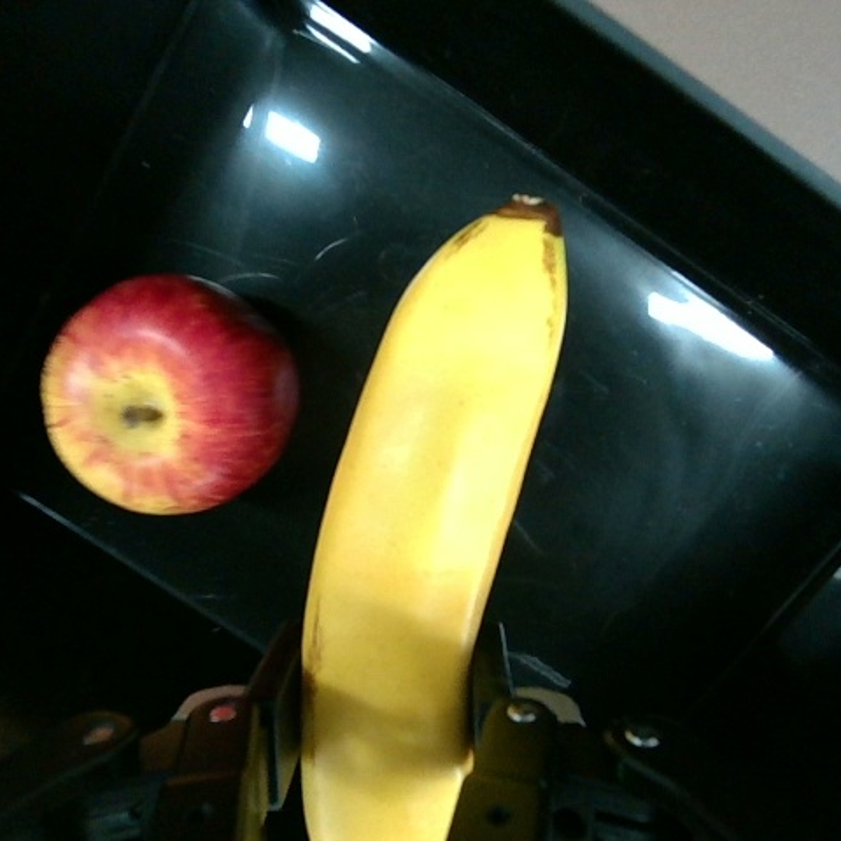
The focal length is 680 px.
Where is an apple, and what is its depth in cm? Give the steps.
Position in the image: (169, 393)
Edge pixels: (72, 316), (259, 477)
Span in pixels = sqrt((259 - 72)**2 + (477 - 316)**2) = 247 px
Physical span ~ 7.1 cm
Distance = focal length * physical span / span in pixels = 680 * 7.1 / 247 = 19.5 cm
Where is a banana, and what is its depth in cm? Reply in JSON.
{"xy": [423, 526], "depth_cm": 13.0}
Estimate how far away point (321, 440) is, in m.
0.259
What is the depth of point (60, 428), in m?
0.195
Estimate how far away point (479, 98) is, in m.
0.221
